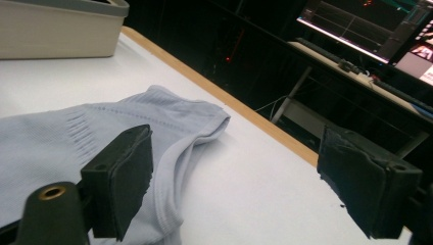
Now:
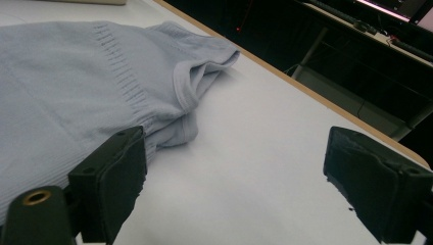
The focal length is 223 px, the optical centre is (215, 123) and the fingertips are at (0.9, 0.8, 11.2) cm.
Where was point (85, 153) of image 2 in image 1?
out of view
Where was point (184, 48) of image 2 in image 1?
[171, 119]
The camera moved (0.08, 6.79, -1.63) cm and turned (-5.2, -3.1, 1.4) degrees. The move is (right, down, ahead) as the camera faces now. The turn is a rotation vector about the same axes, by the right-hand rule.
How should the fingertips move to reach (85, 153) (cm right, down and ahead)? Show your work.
Match in image 1: out of view, so can't triangulate
Estimated depth ≈ 11.8 cm
Right of the camera = (x − centre x) × depth ÷ focal length = (85 − 215) × 11.8 ÷ 223 = -6.9 cm
Down from the camera = (y − centre y) × depth ÷ focal length = (153 − 123) × 11.8 ÷ 223 = 1.6 cm
Offset = (right, down, depth) − fingertips = (-6.9, 1.6, 11.8) − (0.9, 0.8, 11.2) = (-7.8, 0.8, 0.6) cm
Would the fingertips close on that exact spot? no
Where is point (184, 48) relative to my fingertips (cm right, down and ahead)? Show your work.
Match in image 1: (171, 119)
Lens distortion: small
Corrected for the turn = (171, 119) rotated by (5.2, 3.1, -1.4) degrees = (183, 100)
Parallax in y = 100 − 48 = 52 px
Pixels from centre = 100 − 123 = -23 px
Depth = (focal length × move down − pixels from centre × move ahead) ÷ parallax = (223 × 6.79 − (-23) × (-1.63)) ÷ 52 = (1514.17 − 37.49) ÷ 52 = 1476.68 ÷ 52 = 28.4 cm
Right of the camera = (x − centre x) × depth ÷ focal length = (184 − 215) × 28.4 ÷ 223 = -3.9 cm
Down from the camera = (y − centre y) × depth ÷ focal length = (48 − 123) × 28.4 ÷ 223 = -9.6 cm
Offset = (right, down, depth) − fingertips = (-3.9, -9.6, 28.4) − (0.9, 0.8, 11.2) = (-4.8, -10.4, 17.2) cm
Would the fingertips close on that exact spot? no
